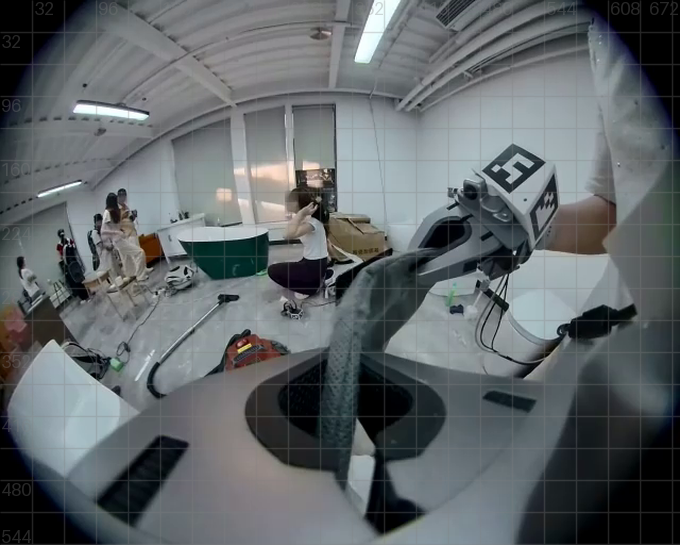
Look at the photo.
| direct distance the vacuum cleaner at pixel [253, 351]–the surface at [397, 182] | 3.30 m |
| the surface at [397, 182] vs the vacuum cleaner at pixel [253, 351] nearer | the vacuum cleaner at pixel [253, 351] |
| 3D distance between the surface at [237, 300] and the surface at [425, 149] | 3.72 m |
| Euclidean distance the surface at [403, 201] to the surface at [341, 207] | 1.23 m |
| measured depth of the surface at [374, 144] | 2.42 m |
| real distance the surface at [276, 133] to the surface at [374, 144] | 1.77 m |
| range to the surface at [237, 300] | 1.53 m |
